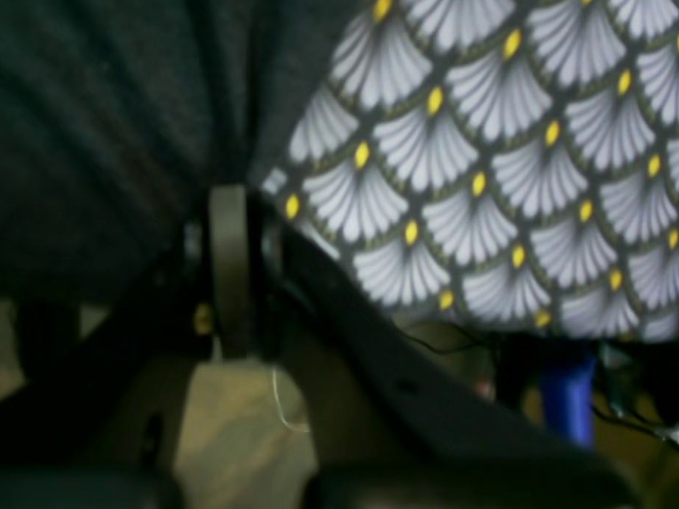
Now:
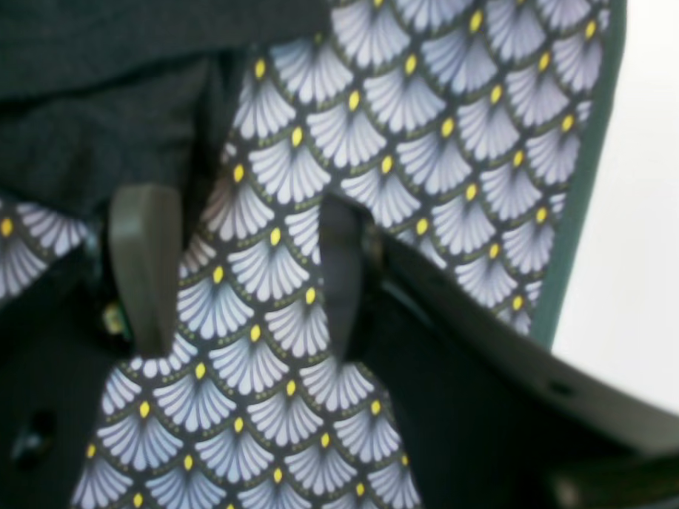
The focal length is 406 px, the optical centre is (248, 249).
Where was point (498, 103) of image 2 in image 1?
out of view
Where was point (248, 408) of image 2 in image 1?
[531, 13]
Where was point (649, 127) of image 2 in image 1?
out of view
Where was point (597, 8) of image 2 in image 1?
out of view
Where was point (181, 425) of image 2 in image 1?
[435, 30]
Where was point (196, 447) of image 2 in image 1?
[451, 71]
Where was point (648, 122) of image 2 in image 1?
out of view
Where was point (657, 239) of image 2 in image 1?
out of view
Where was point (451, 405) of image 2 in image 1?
on the gripper
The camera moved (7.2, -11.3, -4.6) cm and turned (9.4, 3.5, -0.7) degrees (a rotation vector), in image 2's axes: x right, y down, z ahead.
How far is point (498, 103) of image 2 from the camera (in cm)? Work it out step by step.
In image 1: out of view, so can't triangulate
Depth ~ 17.0 cm
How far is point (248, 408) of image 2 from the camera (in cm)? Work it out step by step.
In image 1: (531, 13)
Lens distortion: small
With the camera's turn undone = (531, 13) rotated by (-9.4, -3.5, 0.7) degrees = (479, 105)
Parallax in y = 105 - 408 = -303 px
Pixels from centre = 105 - 249 = -144 px
Depth = (focal length * move down - pixels from centre * move ahead) / parallax = (406 * (-11.3) - (-144) * (-4.6)) / (-303) = (-4587.8 - 662.4) / (-303) = -5250.2 / (-303) = 17.3 cm
